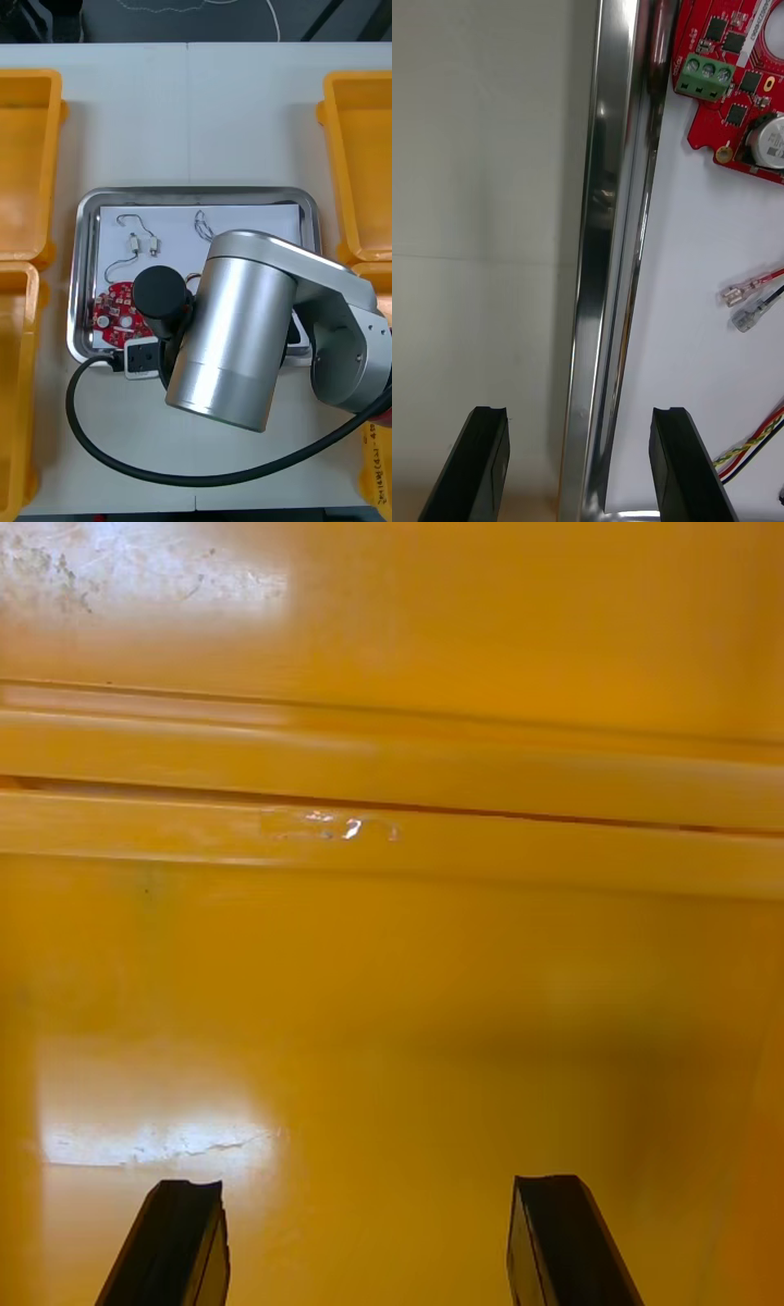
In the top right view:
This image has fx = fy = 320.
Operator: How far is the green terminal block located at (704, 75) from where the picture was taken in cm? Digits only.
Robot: 9.9
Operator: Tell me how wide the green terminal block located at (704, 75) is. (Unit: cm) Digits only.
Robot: 1.5
